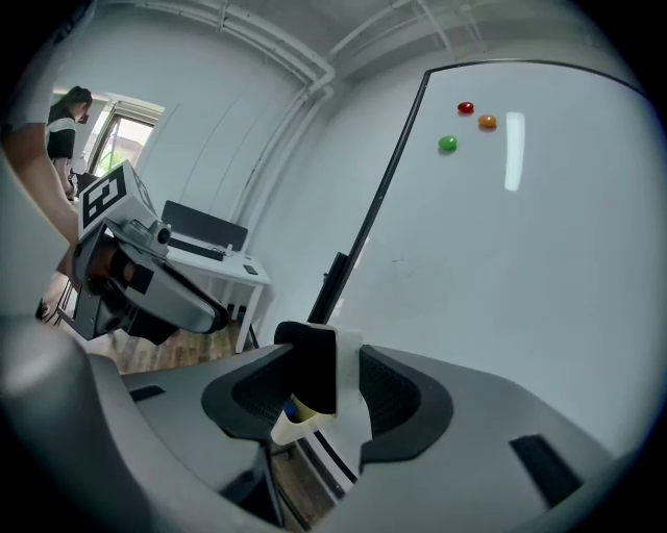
which of the surface at <266, 293> and the black felt block eraser at <310, 364> does the camera see from farther away -> The surface at <266, 293>
I need the actual distance from the black felt block eraser at <310, 364> to the surface at <450, 346>, not the on-screen one. Report lengths in centimeters. -> 14.5 centimetres
Between the surface at <197, 168> and the surface at <450, 346>, which is nearer the lens? -> The surface at <450, 346>
